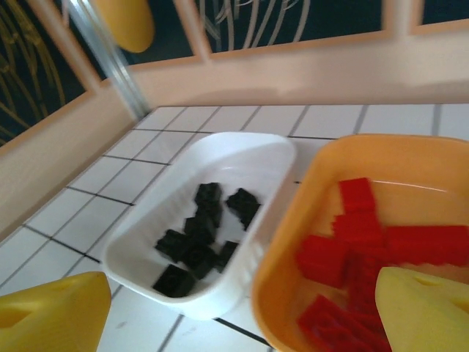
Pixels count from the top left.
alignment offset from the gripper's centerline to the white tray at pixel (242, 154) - right: 0.8 cm and down: 8.3 cm
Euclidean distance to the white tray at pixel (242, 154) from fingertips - 33.5 cm
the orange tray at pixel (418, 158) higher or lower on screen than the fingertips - higher
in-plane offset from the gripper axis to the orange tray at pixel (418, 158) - right: 19.2 cm and down: 4.3 cm
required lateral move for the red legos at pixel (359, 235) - right
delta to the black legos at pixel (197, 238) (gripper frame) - left: 4.6 cm, down: 14.2 cm and forward: 20.5 cm
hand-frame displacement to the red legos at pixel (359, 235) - right: 11.3 cm, down: 9.4 cm and forward: 14.8 cm
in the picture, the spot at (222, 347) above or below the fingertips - below
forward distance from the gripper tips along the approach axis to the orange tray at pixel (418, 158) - 21.5 cm
